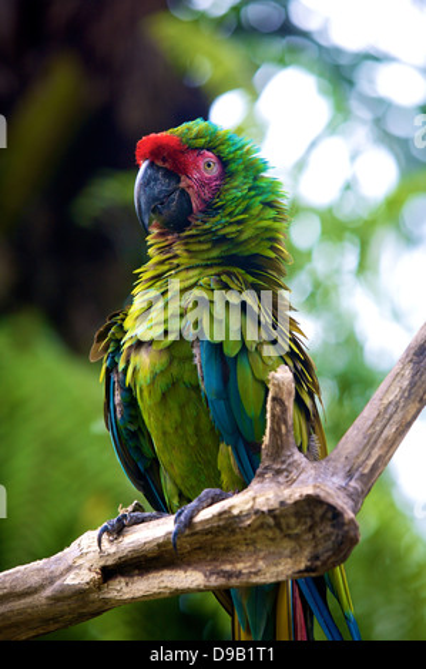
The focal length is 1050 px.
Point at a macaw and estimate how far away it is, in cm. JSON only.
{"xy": [211, 355], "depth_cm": 74.5}
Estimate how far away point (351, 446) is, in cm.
65.0
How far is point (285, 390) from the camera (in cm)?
63.0
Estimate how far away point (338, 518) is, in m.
0.614
